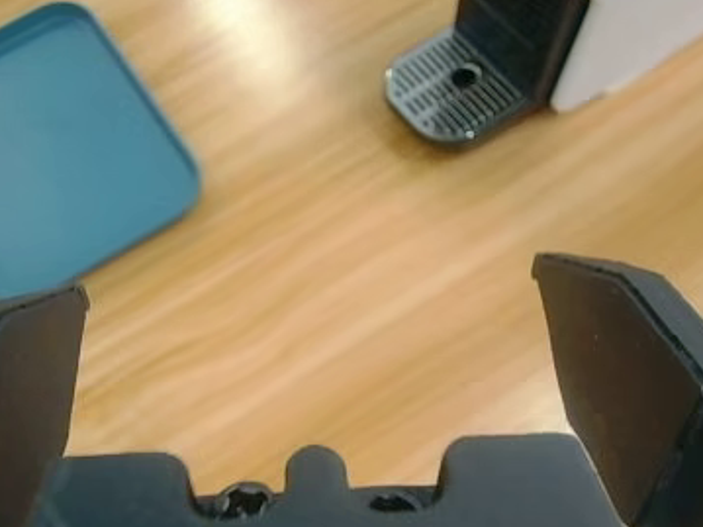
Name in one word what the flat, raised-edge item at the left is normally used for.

Carrying

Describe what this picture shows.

A gripper is held over a light wood-grain surface with a blue tray at the upper left and part of a machine with a dark slotted drip grate at the upper right.

Estimate how far from the lens the teal tray at (46, 142) is. Use centimetres.

Approximately 43.9 cm.

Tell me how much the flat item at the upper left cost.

I can't tell its price from a photo.

Does the spot at pixel (365, 290) appear closer to the camera than the spot at pixel (314, 24) in this picture? Yes or no?

Yes.

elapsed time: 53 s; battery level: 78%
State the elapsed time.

53 seconds

